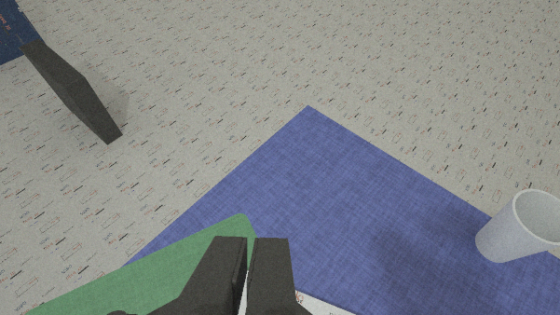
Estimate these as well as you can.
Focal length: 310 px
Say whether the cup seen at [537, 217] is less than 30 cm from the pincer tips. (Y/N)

N.

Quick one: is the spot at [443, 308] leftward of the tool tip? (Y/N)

N.

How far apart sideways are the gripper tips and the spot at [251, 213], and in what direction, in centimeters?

Roughly 3.9 cm left.

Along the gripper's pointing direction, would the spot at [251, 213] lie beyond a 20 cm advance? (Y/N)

Y.

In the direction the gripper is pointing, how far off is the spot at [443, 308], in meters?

The spot at [443, 308] is 0.211 m ahead.

